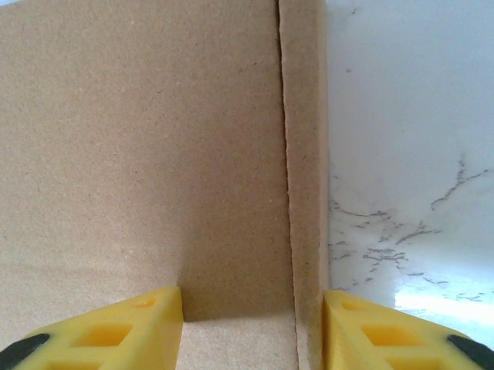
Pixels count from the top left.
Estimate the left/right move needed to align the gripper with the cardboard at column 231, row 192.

left 0.006 metres

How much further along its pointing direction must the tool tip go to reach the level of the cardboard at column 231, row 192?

0.023 metres

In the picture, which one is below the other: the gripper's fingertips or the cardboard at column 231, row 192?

the gripper's fingertips

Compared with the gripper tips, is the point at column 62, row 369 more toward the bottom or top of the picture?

bottom

